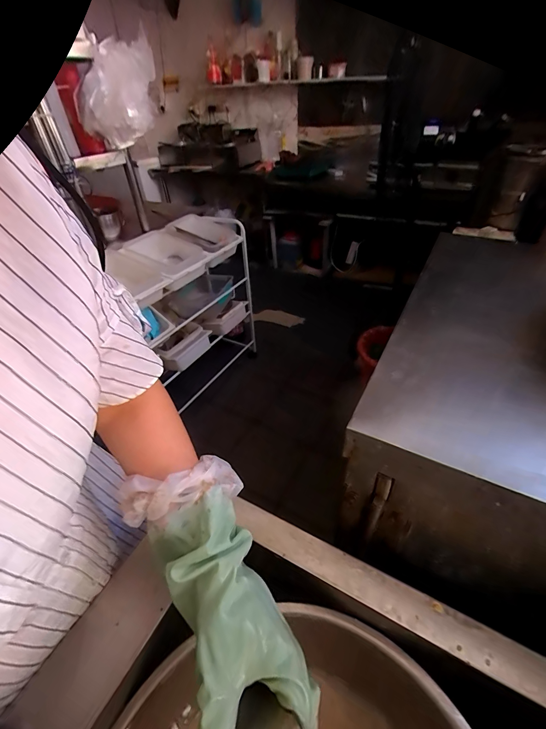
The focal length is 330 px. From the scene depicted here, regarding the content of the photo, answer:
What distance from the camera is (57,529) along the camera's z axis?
19.5 centimetres

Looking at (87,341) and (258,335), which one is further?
(258,335)

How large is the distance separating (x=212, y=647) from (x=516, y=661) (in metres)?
0.30

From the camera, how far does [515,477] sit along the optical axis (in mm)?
281

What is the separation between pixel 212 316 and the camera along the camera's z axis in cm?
152.7

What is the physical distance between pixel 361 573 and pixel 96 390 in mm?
351

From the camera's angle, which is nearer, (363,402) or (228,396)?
(363,402)

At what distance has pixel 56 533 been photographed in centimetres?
19.4

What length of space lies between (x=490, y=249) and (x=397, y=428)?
590mm

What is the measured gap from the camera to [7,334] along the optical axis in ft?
0.57

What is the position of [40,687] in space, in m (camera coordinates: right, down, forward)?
(-0.230, 0.319, 0.323)

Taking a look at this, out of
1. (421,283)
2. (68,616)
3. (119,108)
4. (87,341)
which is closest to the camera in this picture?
(87,341)

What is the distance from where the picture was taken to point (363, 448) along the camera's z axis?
0.34 metres

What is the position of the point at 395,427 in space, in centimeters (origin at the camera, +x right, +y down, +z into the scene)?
(12.4, 6.4, 33.0)

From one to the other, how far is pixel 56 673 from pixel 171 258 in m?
1.32

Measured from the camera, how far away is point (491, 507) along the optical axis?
30.0 cm

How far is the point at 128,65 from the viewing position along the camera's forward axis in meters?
1.02

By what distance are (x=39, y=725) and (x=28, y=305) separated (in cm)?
40.7

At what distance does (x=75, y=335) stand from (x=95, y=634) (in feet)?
1.15

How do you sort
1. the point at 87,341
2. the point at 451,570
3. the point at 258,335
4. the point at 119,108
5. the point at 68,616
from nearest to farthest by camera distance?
the point at 87,341 → the point at 68,616 → the point at 451,570 → the point at 119,108 → the point at 258,335

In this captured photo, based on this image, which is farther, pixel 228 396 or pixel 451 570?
pixel 228 396

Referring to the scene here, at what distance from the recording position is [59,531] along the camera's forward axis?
195mm

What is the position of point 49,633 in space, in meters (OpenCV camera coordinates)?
(-0.199, 0.239, 0.290)
